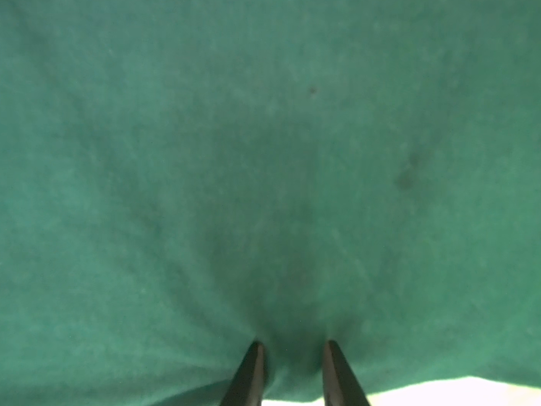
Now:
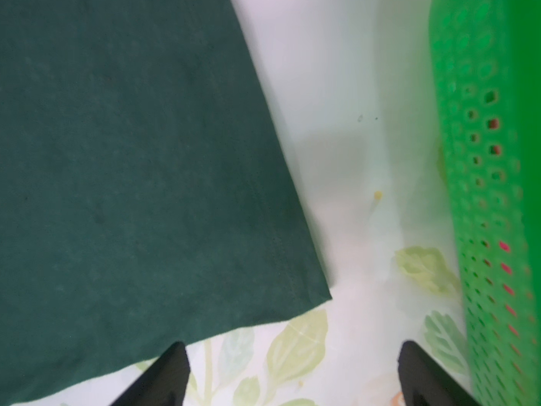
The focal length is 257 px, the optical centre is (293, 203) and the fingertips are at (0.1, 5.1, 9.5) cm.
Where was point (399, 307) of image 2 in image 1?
out of view
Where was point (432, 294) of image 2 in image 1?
out of view
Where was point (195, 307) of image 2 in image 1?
[448, 343]
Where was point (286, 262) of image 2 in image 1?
out of view
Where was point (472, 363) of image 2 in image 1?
out of view
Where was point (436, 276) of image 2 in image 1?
out of view
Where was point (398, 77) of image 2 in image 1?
out of view
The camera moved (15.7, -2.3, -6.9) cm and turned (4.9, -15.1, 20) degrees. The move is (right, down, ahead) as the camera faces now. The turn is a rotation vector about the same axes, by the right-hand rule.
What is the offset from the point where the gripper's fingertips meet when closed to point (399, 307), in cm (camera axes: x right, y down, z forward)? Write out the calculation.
Same point in image 1: out of view, so can't triangulate
Depth by eye ~ 14.8 cm
Right of the camera ~ 6.1 cm
Down from the camera ~ 5.6 cm
From the fingertips = (right, down, depth) - fingertips = (6.1, 5.6, 14.8) - (0.1, 5.1, 9.5) = (6.0, 0.5, 5.3) cm
Would closing now pinch that exact spot? no
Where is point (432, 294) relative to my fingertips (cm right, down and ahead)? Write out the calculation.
Same point in image 1: out of view, so can't triangulate
Depth by eye ~ 14.6 cm
Right of the camera ~ 7.9 cm
Down from the camera ~ 4.8 cm
From the fingertips = (right, down, depth) - fingertips = (7.9, 4.8, 14.6) - (0.1, 5.1, 9.5) = (7.8, -0.3, 5.1) cm
Would closing now pinch that exact spot? no
